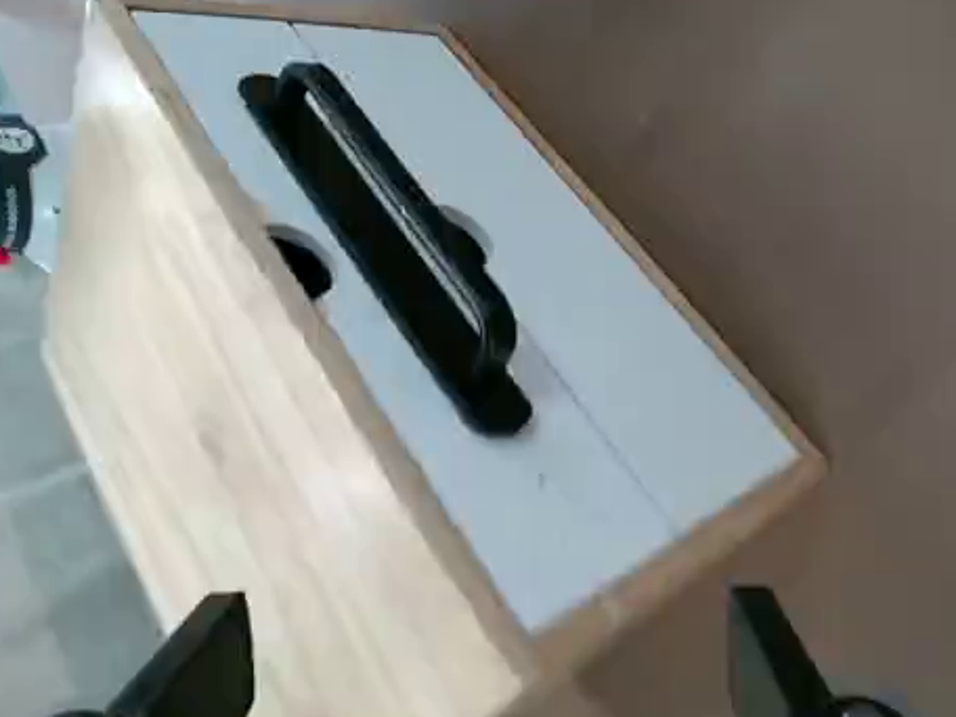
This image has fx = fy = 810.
Should the gripper move down or up in the image to line up with the black handle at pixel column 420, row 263?
=> up
Would you say the drawer at pixel column 435, row 567 sits to the left of the gripper? Write 1 for yes and 0 for no.
=> 1
In this photo, is the gripper on the left or the right side of the black handle?
=> right
